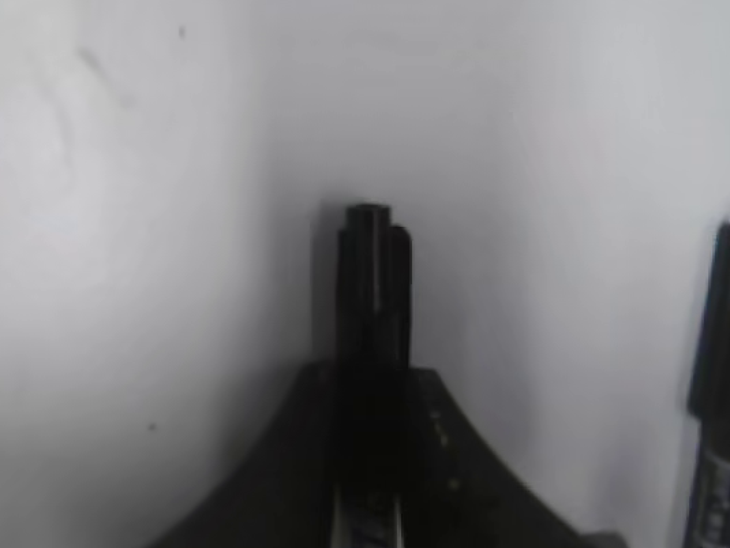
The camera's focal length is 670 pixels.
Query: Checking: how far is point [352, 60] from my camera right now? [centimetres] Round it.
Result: It's about 10 centimetres away.
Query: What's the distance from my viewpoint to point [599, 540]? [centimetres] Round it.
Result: Roughly 13 centimetres.
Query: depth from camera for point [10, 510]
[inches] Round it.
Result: It's 4 inches away.
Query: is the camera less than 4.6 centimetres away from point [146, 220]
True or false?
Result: False.
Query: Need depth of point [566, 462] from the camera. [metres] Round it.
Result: Maybe 0.13 metres.
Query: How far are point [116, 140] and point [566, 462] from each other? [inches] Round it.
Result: It's about 4 inches.
